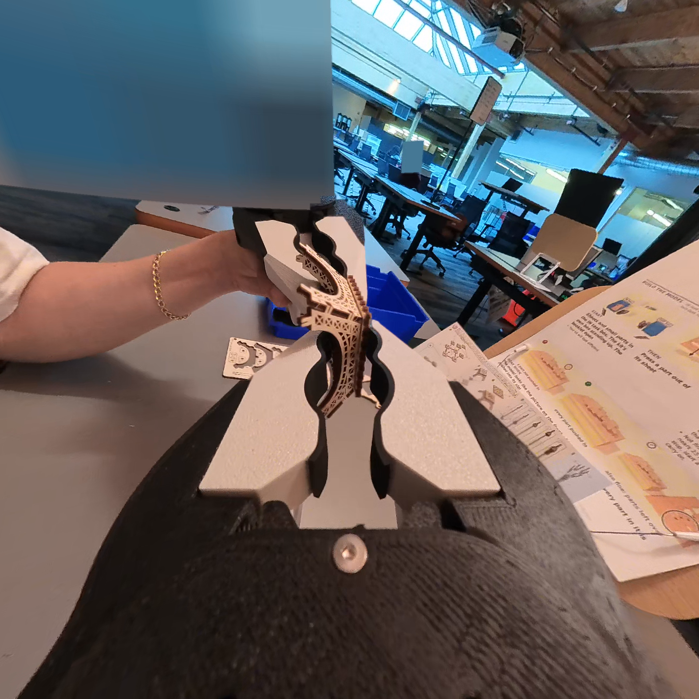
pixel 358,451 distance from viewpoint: 39.6 centimetres
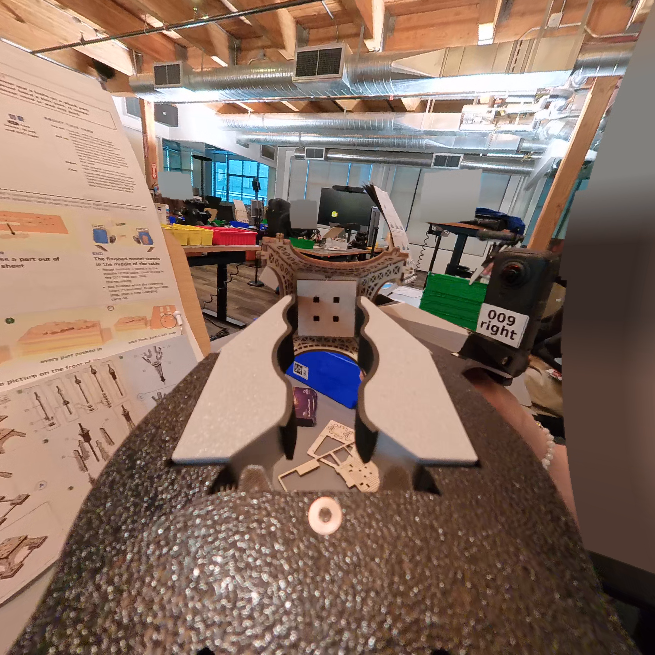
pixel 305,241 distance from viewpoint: 355.5 centimetres
